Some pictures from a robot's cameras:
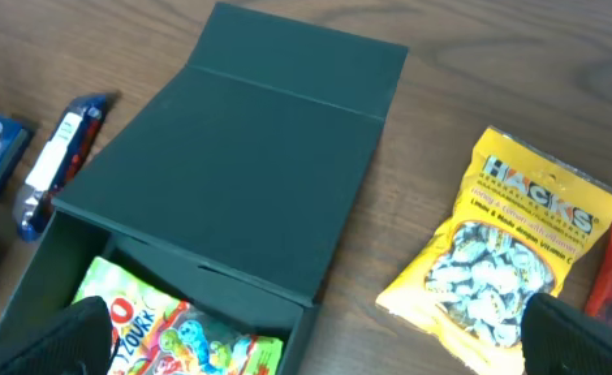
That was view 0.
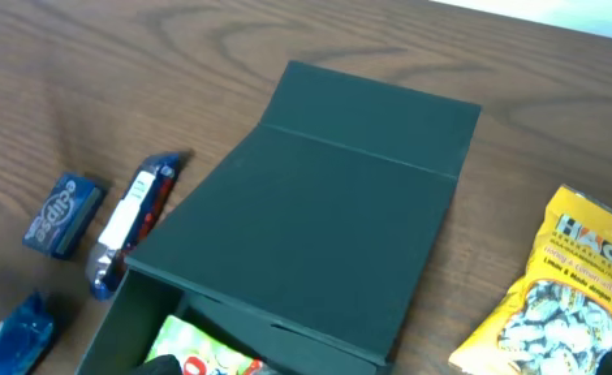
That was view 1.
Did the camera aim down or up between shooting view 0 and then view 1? up
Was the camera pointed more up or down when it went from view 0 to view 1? up
